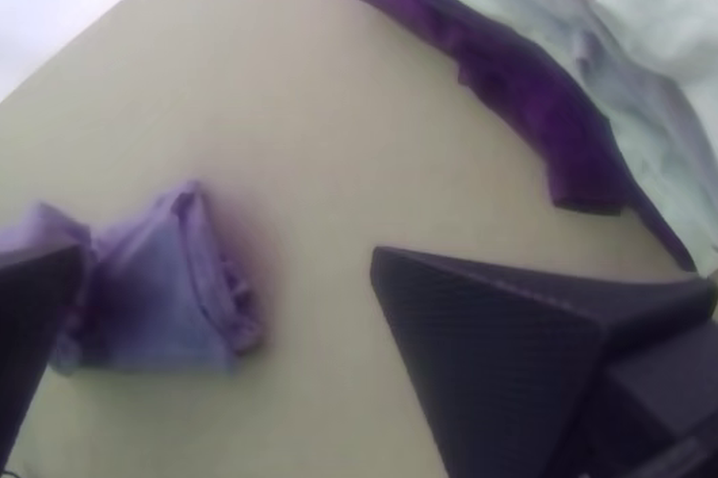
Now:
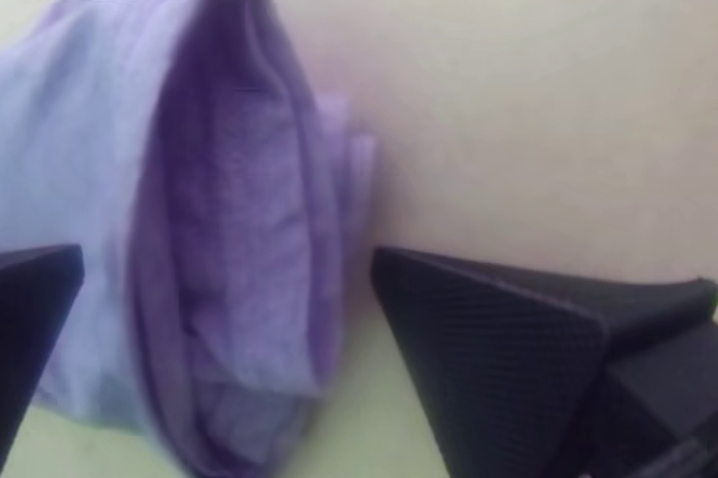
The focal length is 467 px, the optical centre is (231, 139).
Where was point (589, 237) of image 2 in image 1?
[368, 226]
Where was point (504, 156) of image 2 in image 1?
[331, 207]
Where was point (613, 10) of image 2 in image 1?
[360, 145]
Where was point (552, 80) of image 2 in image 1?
[341, 177]
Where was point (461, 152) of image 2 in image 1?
[316, 210]
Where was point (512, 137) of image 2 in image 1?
[332, 200]
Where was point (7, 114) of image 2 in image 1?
[152, 227]
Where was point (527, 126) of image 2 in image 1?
[336, 195]
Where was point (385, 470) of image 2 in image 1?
[327, 349]
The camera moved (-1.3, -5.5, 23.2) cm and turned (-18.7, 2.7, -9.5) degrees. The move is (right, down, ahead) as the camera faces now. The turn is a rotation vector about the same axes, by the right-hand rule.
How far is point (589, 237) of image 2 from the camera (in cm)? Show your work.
Match in image 1: (368, 226)
Lens distortion: too large to triangulate
Depth ≈ 9.0 cm
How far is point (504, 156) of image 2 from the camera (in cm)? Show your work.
Match in image 1: (331, 207)
Lens distortion: too large to triangulate
Depth ≈ 10.4 cm
